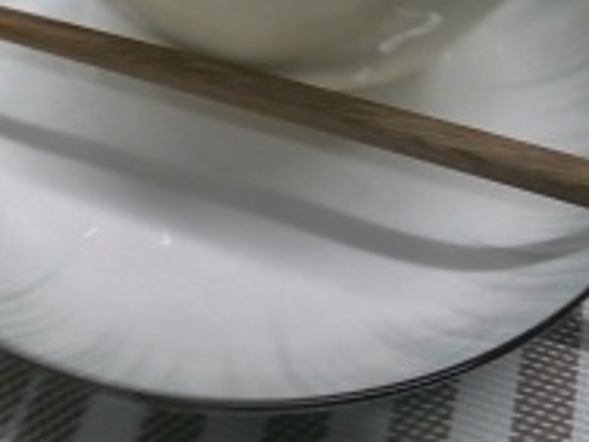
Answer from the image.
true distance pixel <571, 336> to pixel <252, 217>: 71 mm
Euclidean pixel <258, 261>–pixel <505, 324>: 50 mm
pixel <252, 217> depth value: 148 mm
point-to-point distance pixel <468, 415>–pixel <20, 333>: 87 mm
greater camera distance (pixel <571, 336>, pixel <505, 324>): pixel <571, 336>
